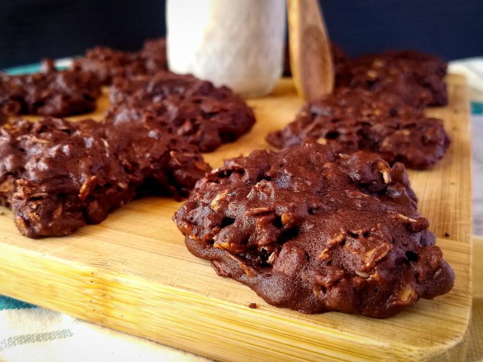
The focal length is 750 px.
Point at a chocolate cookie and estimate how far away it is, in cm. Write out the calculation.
Pixel: (317, 232)
Edges: (187, 202), (451, 269)
Apparent size = √((451 - 187)² + (269 - 202)²) = 272 px
True size ≈ 7.5 cm
Distance = focal length × true size / apparent size = 750 × 7.5 / 272 = 20.7 cm
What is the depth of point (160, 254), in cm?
21.6
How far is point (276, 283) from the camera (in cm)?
20.0
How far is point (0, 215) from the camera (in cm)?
23.2
